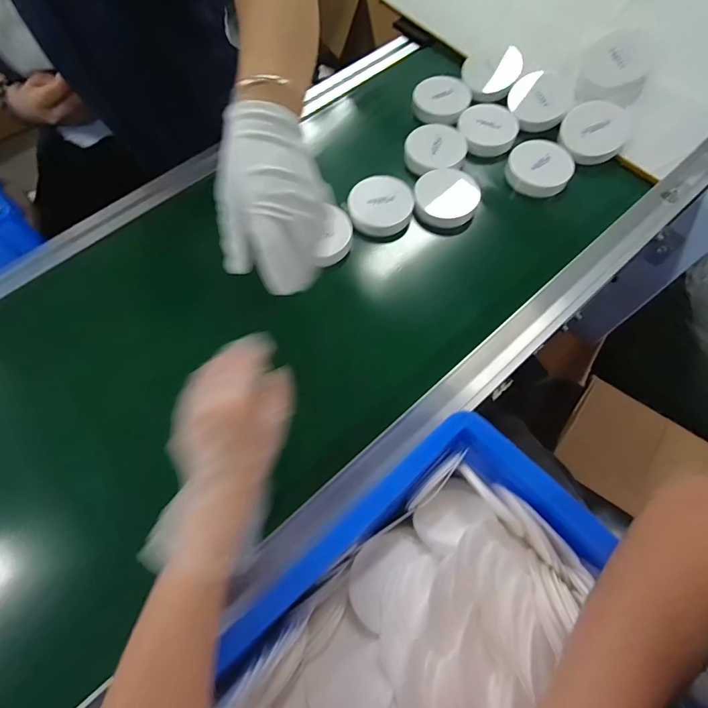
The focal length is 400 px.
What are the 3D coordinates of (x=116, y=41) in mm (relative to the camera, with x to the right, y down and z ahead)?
(-282, -372, 474)

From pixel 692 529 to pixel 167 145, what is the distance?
0.70 meters

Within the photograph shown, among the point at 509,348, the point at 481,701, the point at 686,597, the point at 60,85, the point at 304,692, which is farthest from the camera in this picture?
the point at 60,85

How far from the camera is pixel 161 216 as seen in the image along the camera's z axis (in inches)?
30.05

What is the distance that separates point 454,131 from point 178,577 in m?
0.57

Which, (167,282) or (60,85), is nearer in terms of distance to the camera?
(60,85)

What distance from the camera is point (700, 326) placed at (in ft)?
2.58

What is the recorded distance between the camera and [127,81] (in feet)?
1.66

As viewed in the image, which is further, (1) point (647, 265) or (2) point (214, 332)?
(2) point (214, 332)

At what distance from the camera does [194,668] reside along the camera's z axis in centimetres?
24.1

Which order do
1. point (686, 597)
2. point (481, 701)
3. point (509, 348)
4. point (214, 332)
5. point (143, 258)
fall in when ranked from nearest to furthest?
point (686, 597), point (481, 701), point (509, 348), point (143, 258), point (214, 332)

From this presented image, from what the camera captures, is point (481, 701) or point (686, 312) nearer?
point (481, 701)

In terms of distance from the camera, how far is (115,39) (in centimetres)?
47.2

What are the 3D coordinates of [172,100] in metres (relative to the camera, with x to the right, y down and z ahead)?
(-0.244, -0.340, 0.534)

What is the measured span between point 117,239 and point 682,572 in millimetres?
855

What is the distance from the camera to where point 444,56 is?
1.965 ft

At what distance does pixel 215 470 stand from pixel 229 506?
26 millimetres

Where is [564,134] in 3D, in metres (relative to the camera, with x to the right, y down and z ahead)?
(0.275, -0.287, 0.520)

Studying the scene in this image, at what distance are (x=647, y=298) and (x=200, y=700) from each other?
0.71 m

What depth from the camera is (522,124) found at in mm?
535

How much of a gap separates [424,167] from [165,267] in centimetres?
54.6

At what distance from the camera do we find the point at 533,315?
45.6cm

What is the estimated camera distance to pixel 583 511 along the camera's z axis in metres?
0.32
